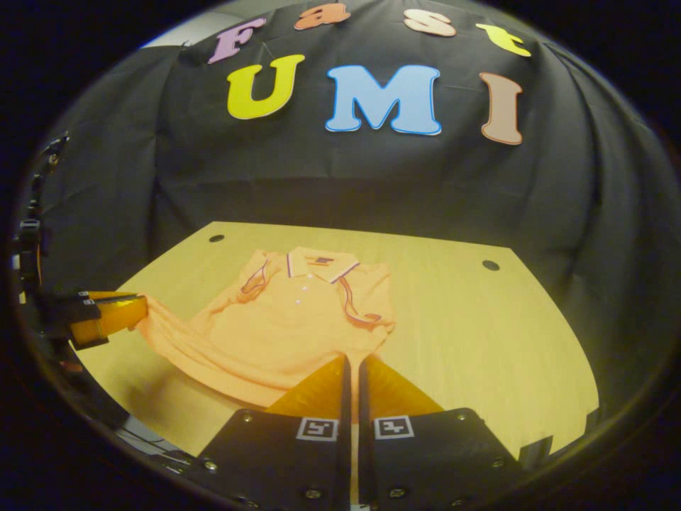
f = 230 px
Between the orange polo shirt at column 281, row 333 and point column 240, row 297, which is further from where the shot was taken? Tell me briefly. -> Point column 240, row 297 is further.
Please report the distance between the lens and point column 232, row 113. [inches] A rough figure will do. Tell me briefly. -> 23 in or so.
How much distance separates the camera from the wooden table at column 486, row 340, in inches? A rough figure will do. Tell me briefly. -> Estimated at 12 in.
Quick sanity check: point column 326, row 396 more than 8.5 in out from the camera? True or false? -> False.
